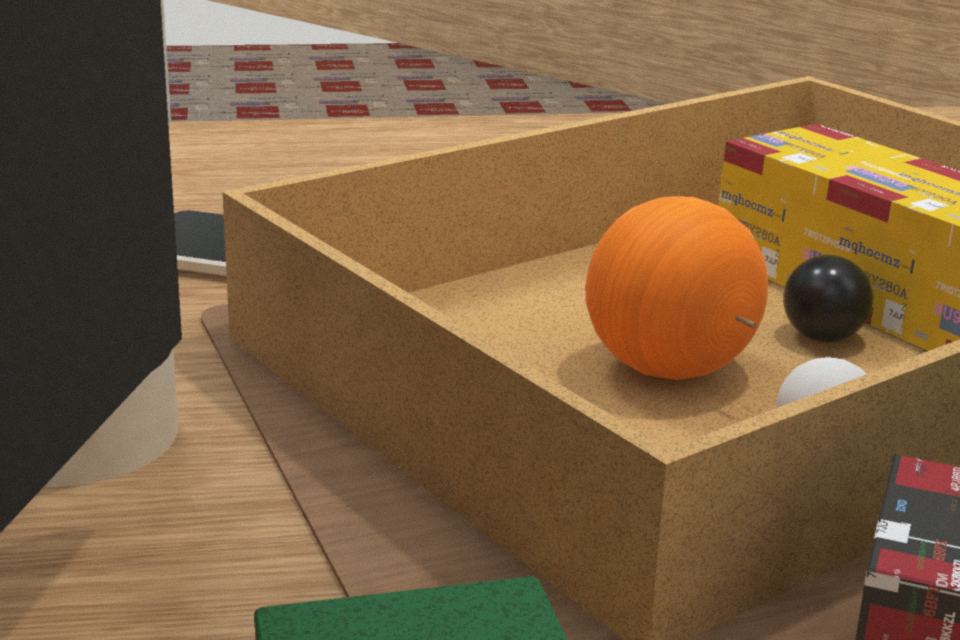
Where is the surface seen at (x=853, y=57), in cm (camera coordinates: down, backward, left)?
(-73.7, -408.1, -104.9)

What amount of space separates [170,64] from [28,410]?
449.2cm

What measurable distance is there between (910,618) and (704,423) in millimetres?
212

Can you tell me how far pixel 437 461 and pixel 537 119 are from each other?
535mm

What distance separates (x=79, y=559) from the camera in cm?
53.6

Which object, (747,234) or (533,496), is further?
(747,234)

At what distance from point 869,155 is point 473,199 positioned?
8.36 inches

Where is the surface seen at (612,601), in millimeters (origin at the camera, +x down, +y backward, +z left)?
(96, -497, -45)

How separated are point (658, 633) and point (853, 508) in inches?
3.80

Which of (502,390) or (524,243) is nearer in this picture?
(502,390)

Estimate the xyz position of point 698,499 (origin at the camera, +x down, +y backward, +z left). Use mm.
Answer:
(58, -474, -71)

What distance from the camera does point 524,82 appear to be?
15.331 feet

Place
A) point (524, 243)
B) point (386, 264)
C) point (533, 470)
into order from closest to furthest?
point (533, 470), point (386, 264), point (524, 243)

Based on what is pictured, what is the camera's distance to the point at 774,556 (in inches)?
20.17

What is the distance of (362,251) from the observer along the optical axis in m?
0.727

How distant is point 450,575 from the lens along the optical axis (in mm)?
529

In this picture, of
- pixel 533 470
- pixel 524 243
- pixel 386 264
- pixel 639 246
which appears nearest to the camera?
pixel 533 470

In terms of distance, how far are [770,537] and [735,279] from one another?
15.4 cm

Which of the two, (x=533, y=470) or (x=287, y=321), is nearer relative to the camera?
(x=533, y=470)

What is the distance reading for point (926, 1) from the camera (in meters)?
3.904

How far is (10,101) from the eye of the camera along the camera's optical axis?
15.79 inches

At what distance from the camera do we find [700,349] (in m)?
0.634

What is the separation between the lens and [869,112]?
33.62 inches
